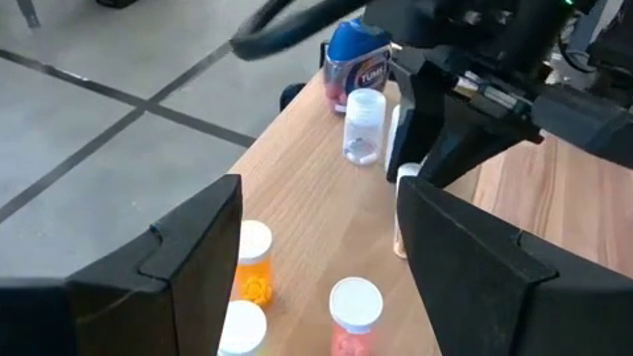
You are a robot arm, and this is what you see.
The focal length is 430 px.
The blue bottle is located 303mm from the end effector's fingertips.
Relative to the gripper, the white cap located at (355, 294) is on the right.
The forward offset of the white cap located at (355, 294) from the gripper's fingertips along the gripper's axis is 74mm.
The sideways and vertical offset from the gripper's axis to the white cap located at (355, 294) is 23mm to the right and 98mm down.
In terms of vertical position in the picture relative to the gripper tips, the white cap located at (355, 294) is further down.
